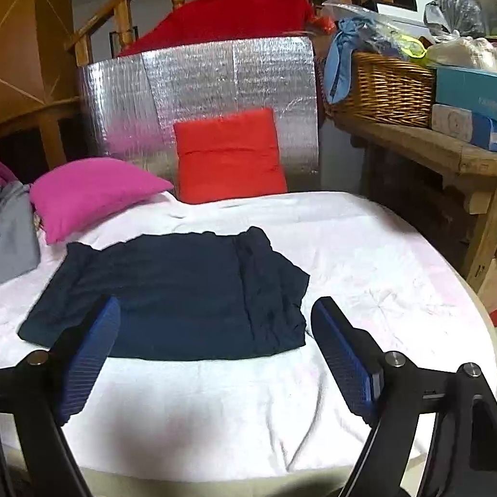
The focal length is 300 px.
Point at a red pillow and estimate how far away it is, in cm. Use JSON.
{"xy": [227, 156], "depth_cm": 108.2}
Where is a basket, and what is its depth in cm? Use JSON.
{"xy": [391, 90], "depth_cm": 69.1}
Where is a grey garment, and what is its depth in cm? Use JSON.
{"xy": [3, 252], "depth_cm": 70.8}
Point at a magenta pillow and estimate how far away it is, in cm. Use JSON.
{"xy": [80, 193], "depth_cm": 75.8}
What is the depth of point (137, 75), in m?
1.095
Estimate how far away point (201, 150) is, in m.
1.117
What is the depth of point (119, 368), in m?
0.410
